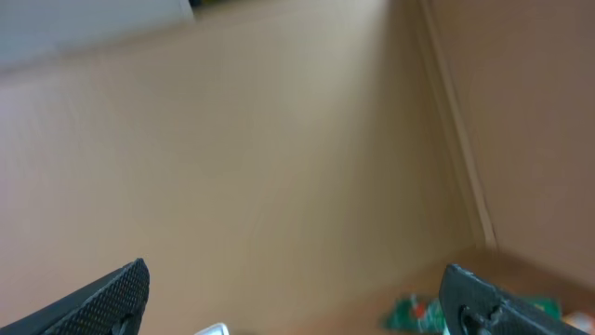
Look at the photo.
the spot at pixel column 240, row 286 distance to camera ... 28 inches
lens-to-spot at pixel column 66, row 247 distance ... 26 inches
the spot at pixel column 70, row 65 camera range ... 25 inches
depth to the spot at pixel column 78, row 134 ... 26 inches
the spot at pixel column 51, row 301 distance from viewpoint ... 26 inches
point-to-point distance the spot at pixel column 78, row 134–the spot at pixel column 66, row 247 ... 10 inches
